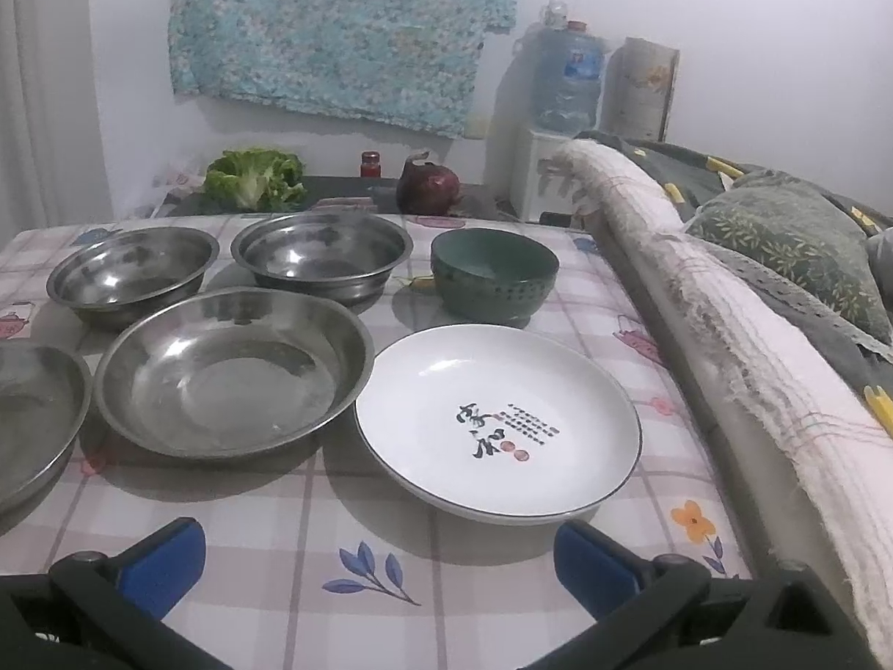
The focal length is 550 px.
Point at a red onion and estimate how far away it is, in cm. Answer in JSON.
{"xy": [429, 183], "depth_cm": 76.2}
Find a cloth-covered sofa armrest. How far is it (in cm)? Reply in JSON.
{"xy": [774, 389], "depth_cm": 34.0}
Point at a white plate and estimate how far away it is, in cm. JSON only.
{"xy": [499, 422], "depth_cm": 36.1}
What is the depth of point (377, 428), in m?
0.33
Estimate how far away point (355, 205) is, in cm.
85.8
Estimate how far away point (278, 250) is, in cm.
54.2
